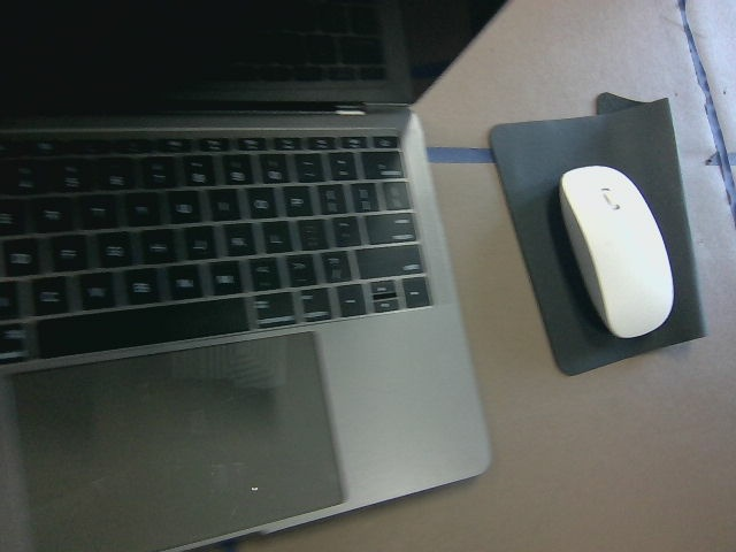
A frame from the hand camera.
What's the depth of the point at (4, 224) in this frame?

Approx. 237 mm

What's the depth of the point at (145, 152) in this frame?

Approx. 262 mm

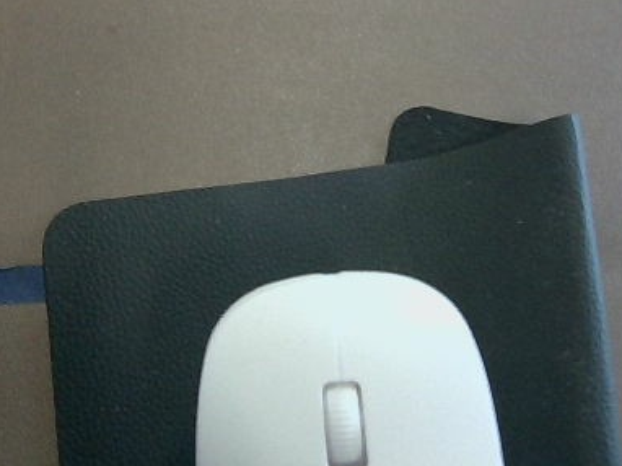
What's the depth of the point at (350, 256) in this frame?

Approx. 199 mm

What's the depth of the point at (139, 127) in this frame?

Approx. 210 mm

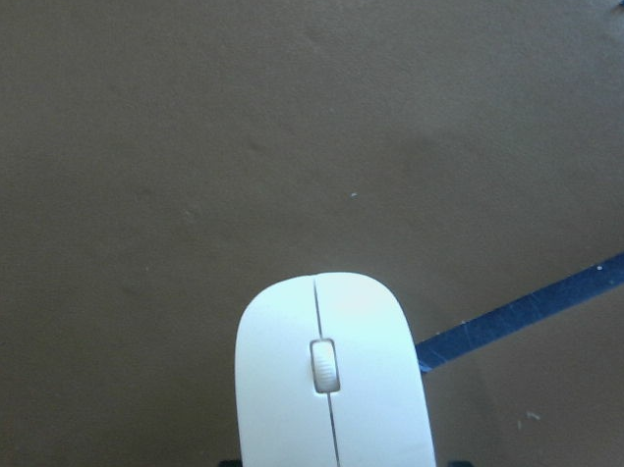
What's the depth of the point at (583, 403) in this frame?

Approx. 154 mm

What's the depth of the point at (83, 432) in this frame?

Approx. 159 mm

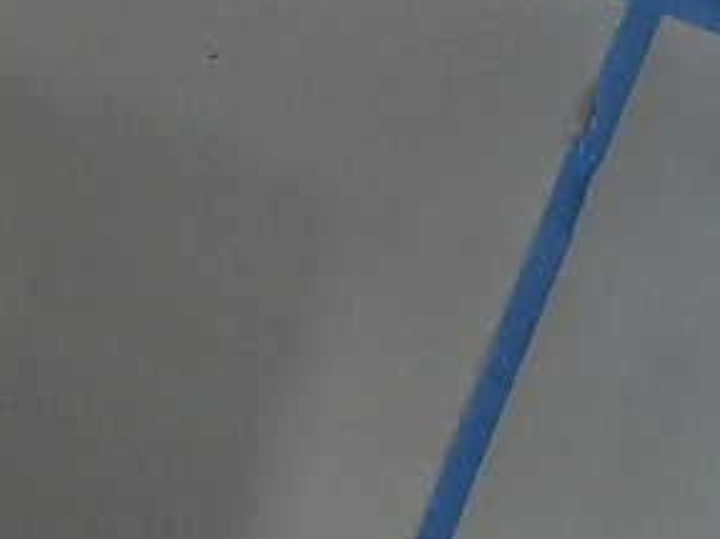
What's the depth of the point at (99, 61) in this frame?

Approx. 337 mm

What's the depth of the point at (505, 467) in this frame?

Approx. 333 mm

